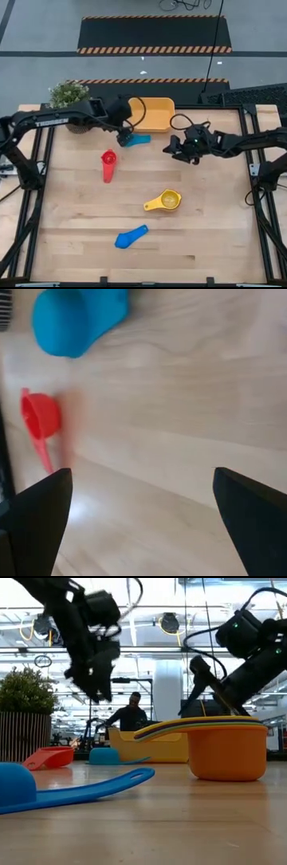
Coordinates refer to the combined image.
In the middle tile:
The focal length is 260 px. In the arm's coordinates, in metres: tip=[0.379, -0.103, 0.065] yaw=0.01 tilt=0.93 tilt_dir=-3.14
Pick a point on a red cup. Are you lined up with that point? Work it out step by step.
Red cup: at (40, 416)
Spot straight below the gripper: (233, 441)
Offset right in the image ~ -0.208 m
Offset up in the image ~ -0.028 m, ignoring height (the point only appears above the landing spot because of the viewpoint)
Image right, in the arm's axes = (cos(yaw), sin(yaw)) = (cos(0.01), sin(0.01)) = (1.000, 0.010)
Image up, in the arm's axes = (-sin(yaw), cos(yaw)) = (-0.010, 1.000)
Move = offset right * image right + offset up * image up = -0.208 * (1.000, 0.010) + (-0.028) * (-0.010, 1.000) = (-0.208, -0.030) m
Target = tip + move = (0.379, -0.103) + (-0.208, -0.030) = (0.171, -0.133) m
Length of the move = sqrt((-0.208)**2 + (-0.030)**2) = 0.210 m
Lined up (within 0.02 m)? 0.210 >= 0.02, so no
